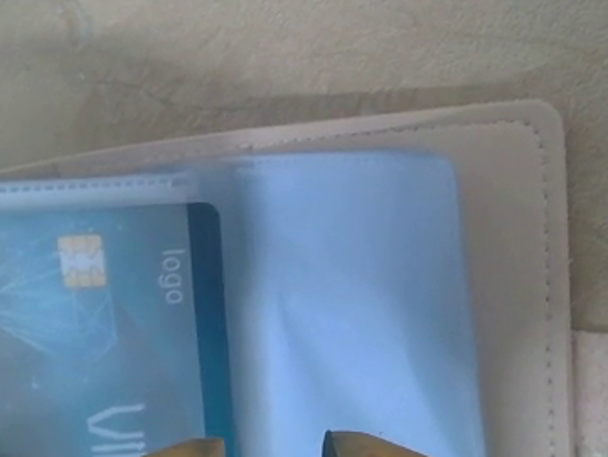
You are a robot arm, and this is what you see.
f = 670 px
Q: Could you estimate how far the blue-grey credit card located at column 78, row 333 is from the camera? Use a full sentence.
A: In camera coordinates, the blue-grey credit card located at column 78, row 333 has a depth of 0.127 metres.
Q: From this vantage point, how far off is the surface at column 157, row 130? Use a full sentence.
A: The camera is separated from the surface at column 157, row 130 by 0.159 metres.
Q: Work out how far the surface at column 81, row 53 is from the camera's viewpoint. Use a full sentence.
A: The surface at column 81, row 53 is at a depth of 0.167 metres.
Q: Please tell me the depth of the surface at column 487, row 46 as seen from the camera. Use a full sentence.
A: The surface at column 487, row 46 appears at a camera distance of 0.120 metres.
